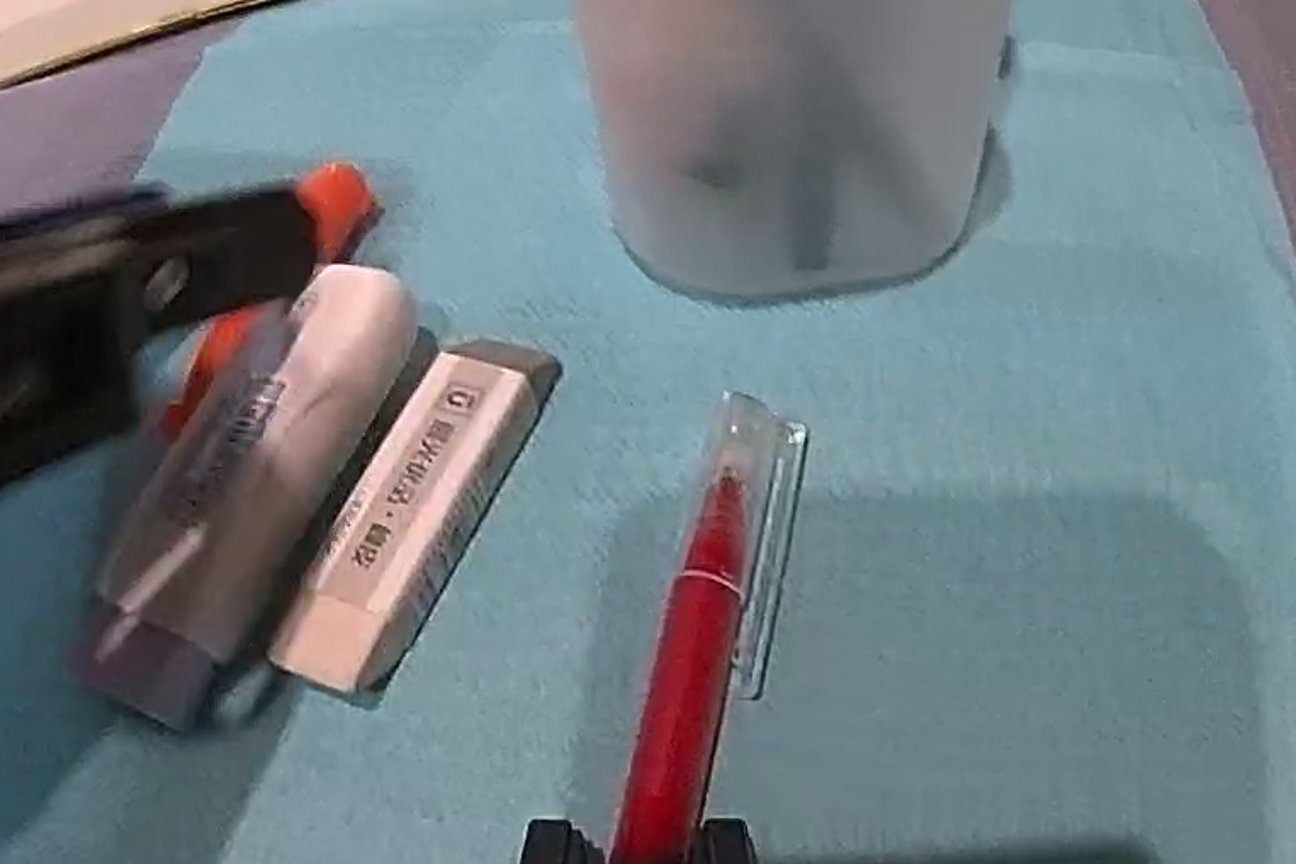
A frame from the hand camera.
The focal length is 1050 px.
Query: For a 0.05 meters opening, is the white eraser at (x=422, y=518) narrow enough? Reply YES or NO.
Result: YES
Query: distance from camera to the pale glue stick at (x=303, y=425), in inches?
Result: I'd say 5.7 inches.
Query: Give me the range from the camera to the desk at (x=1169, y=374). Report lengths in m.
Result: The desk at (x=1169, y=374) sits about 0.158 meters away.
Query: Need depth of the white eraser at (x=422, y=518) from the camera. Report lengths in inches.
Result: 5.7 inches or so.
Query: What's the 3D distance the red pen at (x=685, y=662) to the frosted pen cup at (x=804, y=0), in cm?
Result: About 8.9 centimeters, straight-line.
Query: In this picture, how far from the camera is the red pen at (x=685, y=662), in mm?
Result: I'd estimate 137 millimeters.
